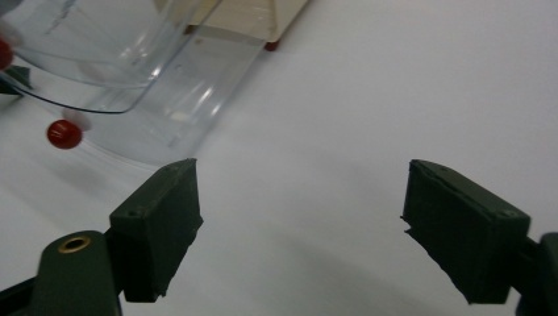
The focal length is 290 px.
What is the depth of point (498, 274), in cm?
6.7
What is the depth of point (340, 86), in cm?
22.1
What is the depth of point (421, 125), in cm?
19.0
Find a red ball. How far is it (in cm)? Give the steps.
Position in the image: (65, 134)
Endpoints: (58, 146), (70, 122)
Size in the image = sqrt((70 - 58)^2 + (146 - 122)^2) = 27 px
Real size ≈ 1.5 cm
Distance from the camera = focal length * real size / size in the image = 290 * 1.5 / 27 = 16.1 cm
